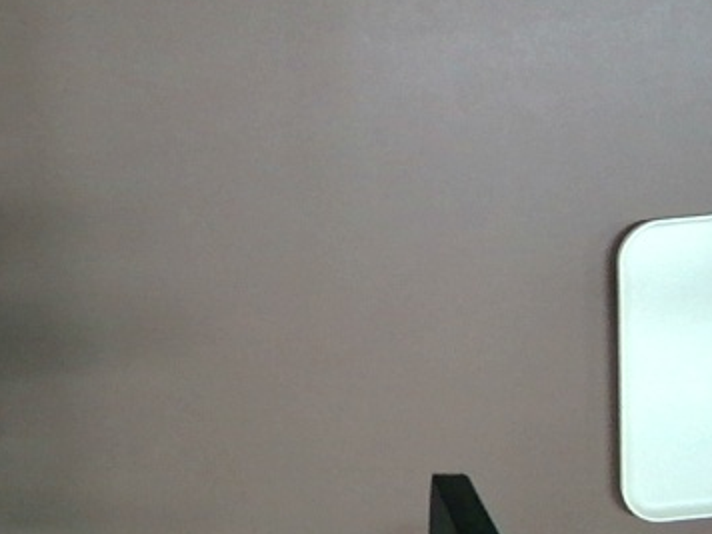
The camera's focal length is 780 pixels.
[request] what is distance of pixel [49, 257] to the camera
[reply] About 57.7 cm.
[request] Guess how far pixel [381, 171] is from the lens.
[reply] About 59.7 cm.
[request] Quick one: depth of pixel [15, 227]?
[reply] About 56.7 cm.
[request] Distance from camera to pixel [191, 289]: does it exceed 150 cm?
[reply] No.
